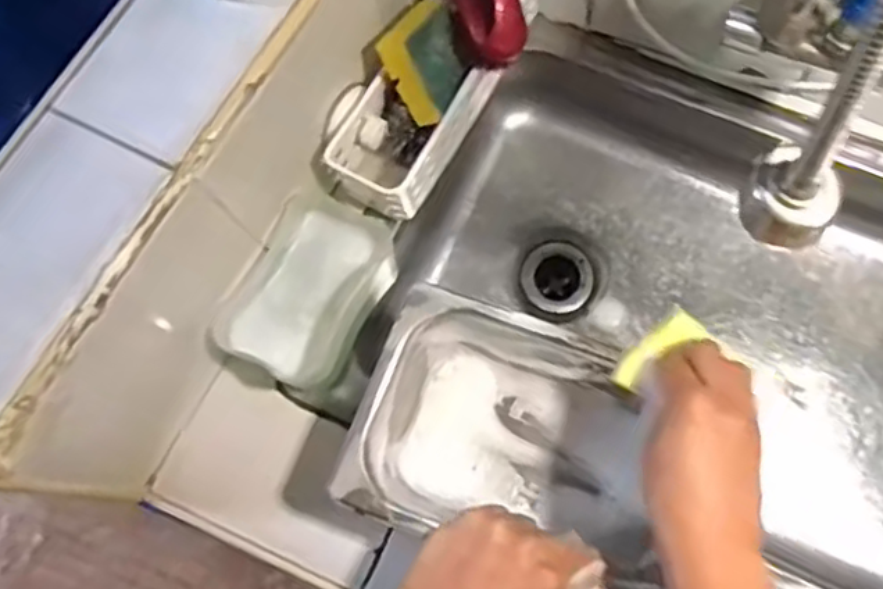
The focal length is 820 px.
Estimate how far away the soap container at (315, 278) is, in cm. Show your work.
Edges: (360, 211), (265, 372)
True span ≈ 15.0 cm
Span in pixels = √((360 - 265)² + (372 - 211)²) = 187 px
Distance = focal length × true span / span in pixels = 820 × 15.0 / 187 = 65.8 cm
